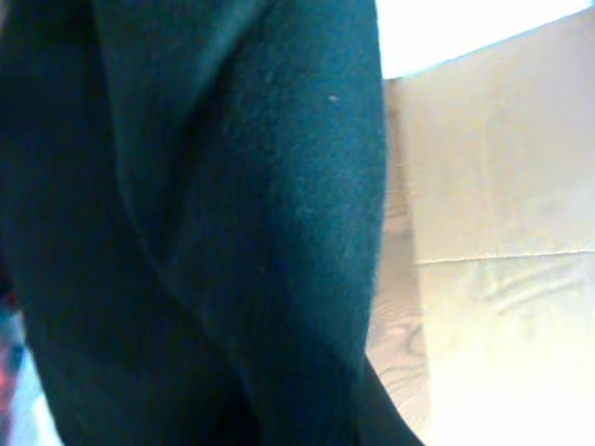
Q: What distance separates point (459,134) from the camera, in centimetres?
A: 81.1 centimetres.
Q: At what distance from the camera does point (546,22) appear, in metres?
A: 0.726 metres.
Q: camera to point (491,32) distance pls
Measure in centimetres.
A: 75.5 centimetres.
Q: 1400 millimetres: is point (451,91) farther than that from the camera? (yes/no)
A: No.
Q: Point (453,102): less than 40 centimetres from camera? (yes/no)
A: No.
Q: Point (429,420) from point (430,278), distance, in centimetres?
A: 29.5 centimetres.
